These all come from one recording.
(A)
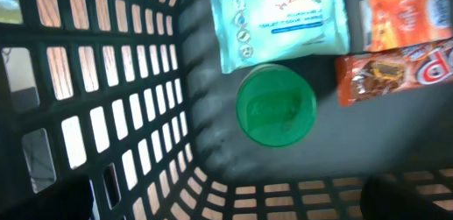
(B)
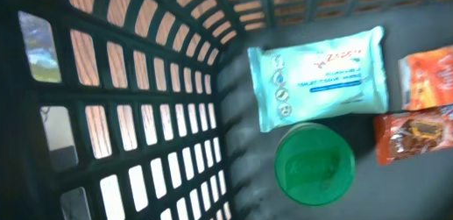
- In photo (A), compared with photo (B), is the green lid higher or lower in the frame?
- Higher
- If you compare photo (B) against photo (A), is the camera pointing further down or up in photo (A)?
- Down
